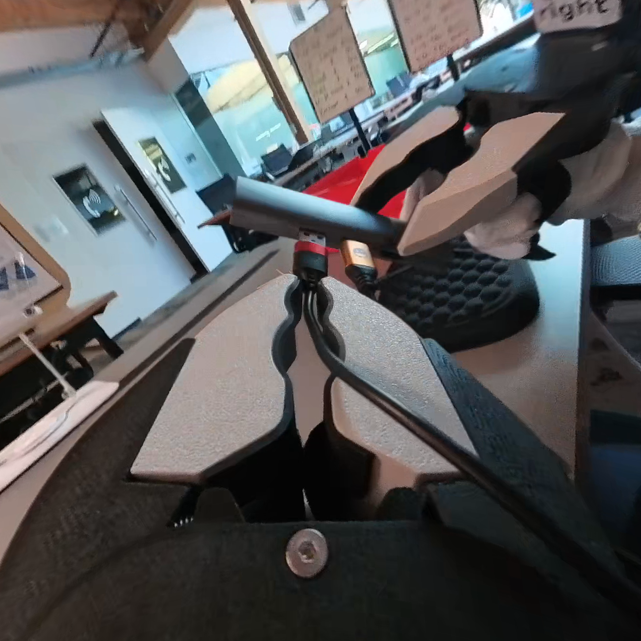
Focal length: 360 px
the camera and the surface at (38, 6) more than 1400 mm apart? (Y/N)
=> Y
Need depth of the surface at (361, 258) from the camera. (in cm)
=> 15.1 cm
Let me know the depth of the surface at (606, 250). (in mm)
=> 334 mm
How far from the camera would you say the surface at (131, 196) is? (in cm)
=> 473.6 cm
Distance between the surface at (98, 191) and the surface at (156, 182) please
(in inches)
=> 29.4 in
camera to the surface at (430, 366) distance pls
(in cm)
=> 8.8 cm
